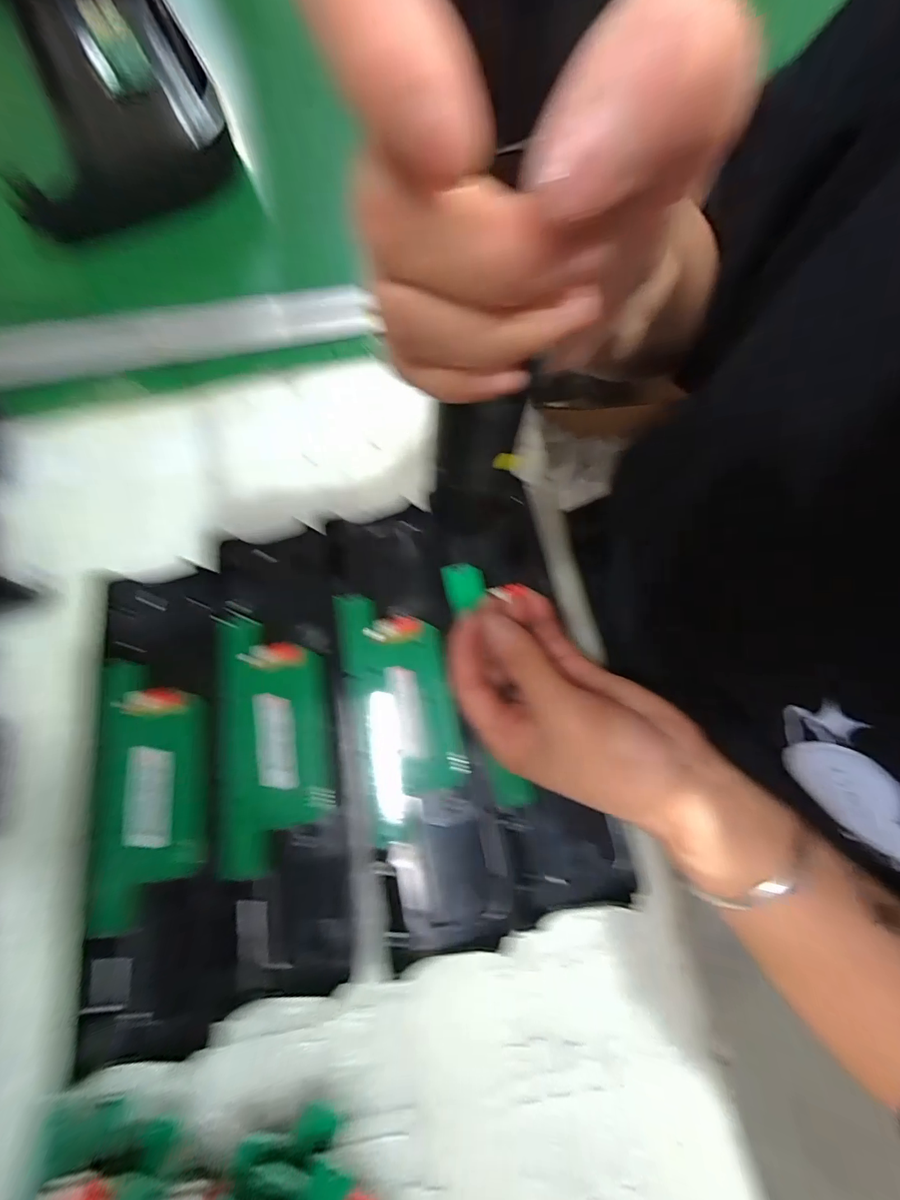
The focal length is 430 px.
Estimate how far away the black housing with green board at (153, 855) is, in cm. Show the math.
Opposite edges: (185, 573), (153, 1060)
Real size ≈ 26.8 cm
Size in pixels = √((185 - 153)² + (1060 - 573)²) = 488 px
Distance from the camera = focal length · real size / size in pixels = 430 · 26.8 / 488 = 23.6 cm
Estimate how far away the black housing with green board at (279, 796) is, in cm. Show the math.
Opposite edges: (262, 543), (292, 995)
Real size ≈ 25.8 cm
Size in pixels = √((292 - 262)² + (995 - 543)²) = 453 px
Distance from the camera = focal length · real size / size in pixels = 430 · 25.8 / 453 = 24.5 cm
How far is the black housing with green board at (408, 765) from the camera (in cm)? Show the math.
Opposite edges: (387, 516), (463, 952)
Real size ≈ 25.7 cm
Size in pixels = √((463 - 387)² + (952 - 516)²) = 443 px
Distance from the camera = focal length · real size / size in pixels = 430 · 25.7 / 443 = 24.9 cm
